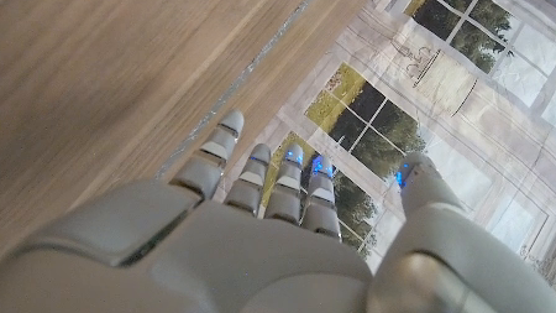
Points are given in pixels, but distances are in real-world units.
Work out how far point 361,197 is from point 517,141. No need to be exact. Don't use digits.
Thirty-seven centimetres.
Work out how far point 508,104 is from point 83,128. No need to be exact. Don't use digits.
Seventy-five centimetres.
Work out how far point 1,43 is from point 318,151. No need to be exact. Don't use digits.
Forty-nine centimetres.
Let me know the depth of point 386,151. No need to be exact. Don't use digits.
Fifty-seven centimetres.
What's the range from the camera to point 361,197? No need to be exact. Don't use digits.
Fifty-six centimetres.
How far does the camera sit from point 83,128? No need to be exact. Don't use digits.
Nineteen centimetres.
